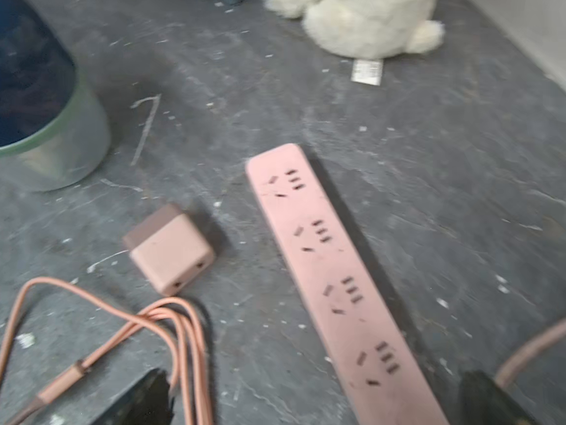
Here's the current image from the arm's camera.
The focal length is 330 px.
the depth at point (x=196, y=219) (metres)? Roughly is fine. The camera is 0.26 m from point (x=196, y=219).
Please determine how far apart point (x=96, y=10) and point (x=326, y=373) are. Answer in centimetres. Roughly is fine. I get 38 cm.
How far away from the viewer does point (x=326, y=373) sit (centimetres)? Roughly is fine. Point (x=326, y=373) sits about 22 cm away.
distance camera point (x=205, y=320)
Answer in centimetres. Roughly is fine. About 23 cm.
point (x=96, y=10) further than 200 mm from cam Yes.
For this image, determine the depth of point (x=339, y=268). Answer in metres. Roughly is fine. The camera is 0.22 m from point (x=339, y=268).
